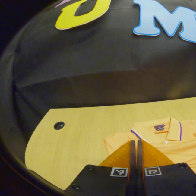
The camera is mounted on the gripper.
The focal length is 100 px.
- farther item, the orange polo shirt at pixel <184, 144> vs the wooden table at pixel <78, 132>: the wooden table
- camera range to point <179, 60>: 28.8cm
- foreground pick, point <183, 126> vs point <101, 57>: point <183, 126>
